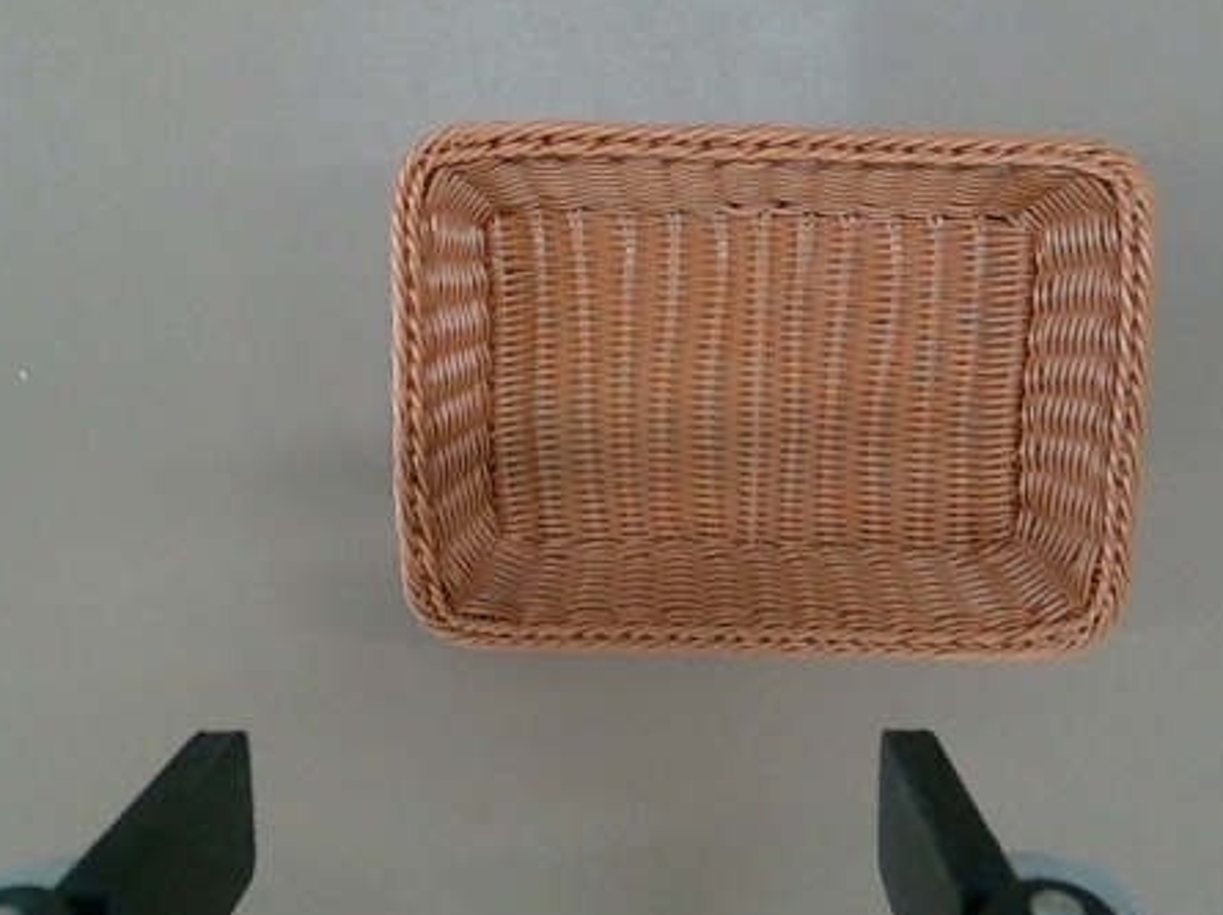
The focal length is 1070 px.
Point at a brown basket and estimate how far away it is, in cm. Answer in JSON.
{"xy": [765, 388], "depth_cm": 54.2}
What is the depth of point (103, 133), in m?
0.529
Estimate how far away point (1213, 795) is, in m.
0.575
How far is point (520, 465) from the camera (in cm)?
54.6
